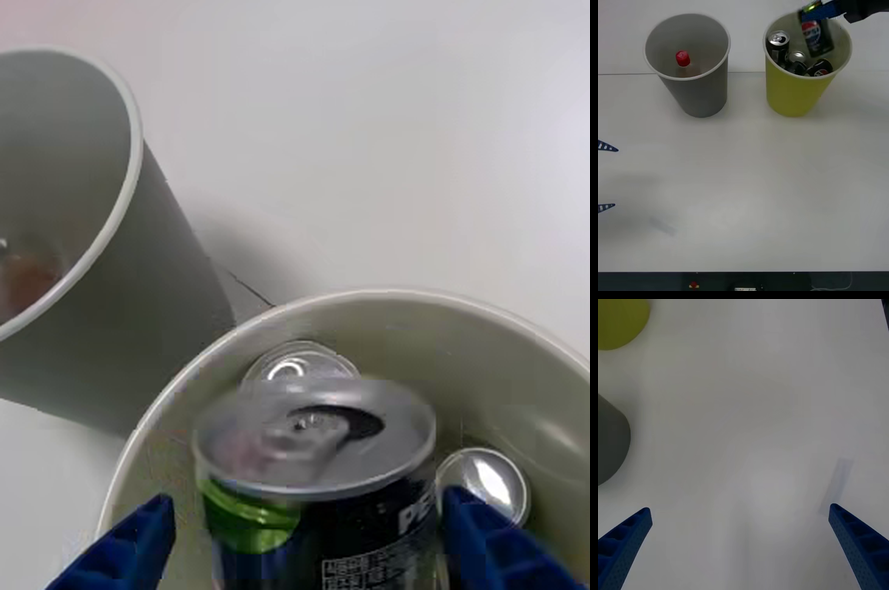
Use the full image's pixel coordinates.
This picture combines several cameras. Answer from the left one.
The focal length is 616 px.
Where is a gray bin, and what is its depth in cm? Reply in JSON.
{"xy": [93, 301], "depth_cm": 30.8}
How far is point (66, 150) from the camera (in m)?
0.423
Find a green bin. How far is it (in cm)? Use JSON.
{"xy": [562, 362], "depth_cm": 22.6}
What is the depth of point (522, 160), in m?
0.521
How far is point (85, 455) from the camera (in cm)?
49.8
